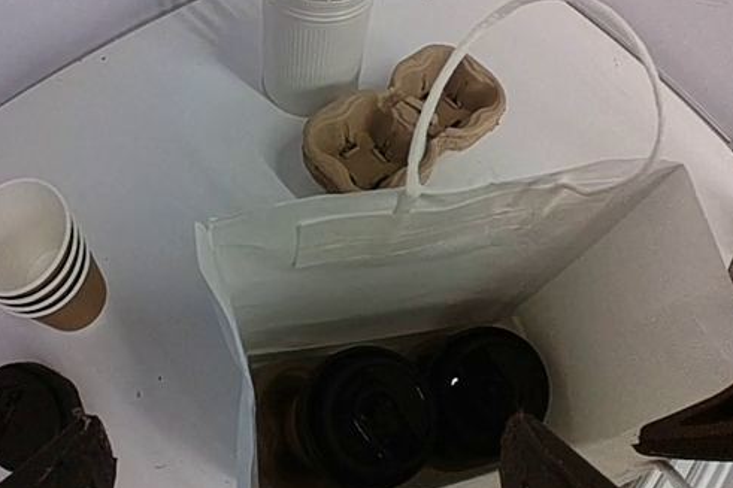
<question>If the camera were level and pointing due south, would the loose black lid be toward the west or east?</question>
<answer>east</answer>
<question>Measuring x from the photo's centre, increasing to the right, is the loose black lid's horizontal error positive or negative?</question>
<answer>negative</answer>
